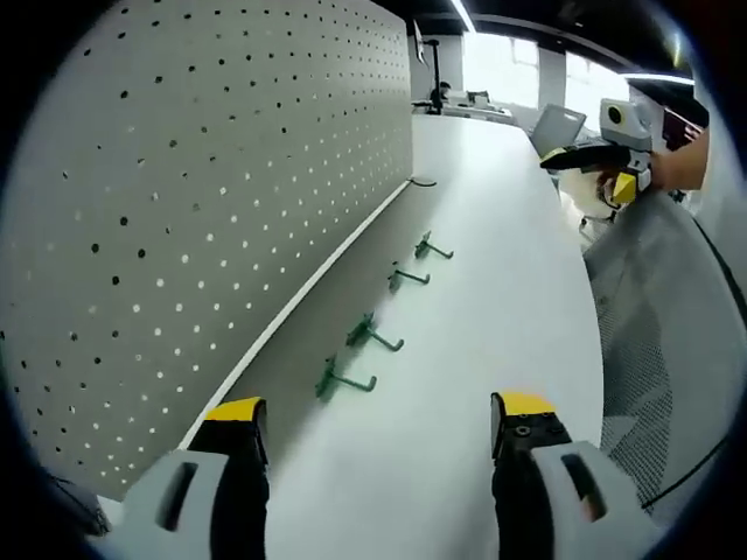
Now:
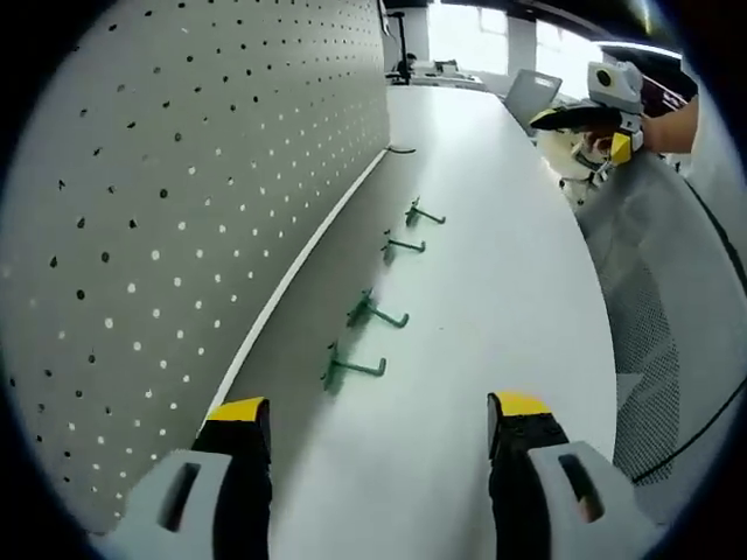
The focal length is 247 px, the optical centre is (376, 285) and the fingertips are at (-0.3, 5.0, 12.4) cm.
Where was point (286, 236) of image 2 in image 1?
[303, 257]
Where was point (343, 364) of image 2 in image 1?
[338, 378]
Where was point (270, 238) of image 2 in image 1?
[287, 257]
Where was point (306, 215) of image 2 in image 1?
[323, 240]
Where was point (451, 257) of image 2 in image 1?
[455, 288]
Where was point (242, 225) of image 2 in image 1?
[262, 243]
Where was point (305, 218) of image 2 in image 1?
[321, 243]
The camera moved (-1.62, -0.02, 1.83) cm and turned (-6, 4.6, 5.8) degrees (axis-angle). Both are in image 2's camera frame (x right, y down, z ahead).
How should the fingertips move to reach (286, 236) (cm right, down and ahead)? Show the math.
Same point in image 1: (303, 257)
Lens distortion: too large to triangulate
Depth by eye ≈ 23.2 cm
Right of the camera ≈ -9.0 cm
Down from the camera ≈ -4.9 cm
From the fingertips = (right, down, depth) - fingertips = (-9.0, -4.9, 23.2) - (-0.3, 5.0, 12.4) = (-8.7, -9.9, 10.8) cm
Between the fingers? no
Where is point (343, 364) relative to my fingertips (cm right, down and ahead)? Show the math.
Same point in image 1: (338, 378)
Lens distortion: small
Without the rotation = (338, 378) rotated by (6, -4.6, -5.8) degrees = (327, 355)
Parallax in x = 327 - 343 = -16 px
Pixels from centre = 327 - 376 = -49 px
Depth = (focal length × move right - pixels from centre × move ahead) / parallax = (247 × (-1.62) - (-49) × 1.83) / (-16) = (-400.14 - (-89.67)) / (-16) = -310.47 / (-16) = 19.4 cm
Right of the camera ≈ -2.7 cm
Down from the camera ≈ 6.5 cm
From the fingertips = (right, down, depth) - fingertips = (-2.7, 6.5, 19.4) - (-0.3, 5.0, 12.4) = (-2.4, 1.5, 7.0) cm
Between the fingers? no
